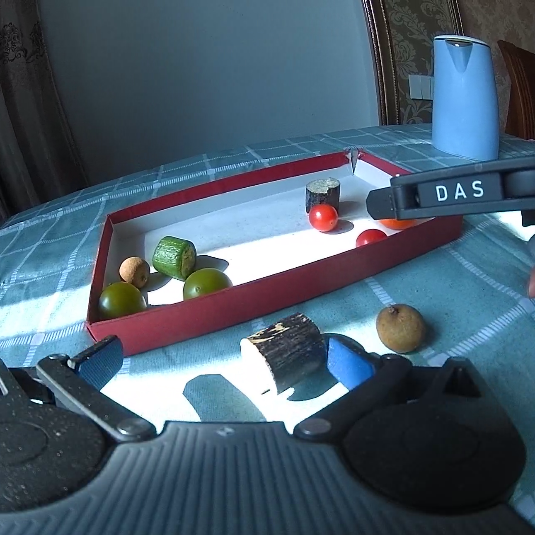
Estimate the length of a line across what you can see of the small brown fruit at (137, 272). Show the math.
Physical span ≈ 2.5 cm
Endpoints: (121, 263), (148, 278)
Apparent span = √((148 − 121)² + (278 − 263)²) = 31 px
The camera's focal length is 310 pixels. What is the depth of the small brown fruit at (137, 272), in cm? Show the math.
Distance from the camera = focal length × physical span / apparent span = 310 × 2.5 / 31 = 25.0 cm
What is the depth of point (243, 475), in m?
0.046
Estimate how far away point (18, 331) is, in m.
0.230
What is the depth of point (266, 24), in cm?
83.8
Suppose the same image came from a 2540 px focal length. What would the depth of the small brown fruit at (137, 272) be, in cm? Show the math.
Distance from the camera = focal length × physical span / apparent span = 2540 × 2.5 / 31 = 204.8 cm
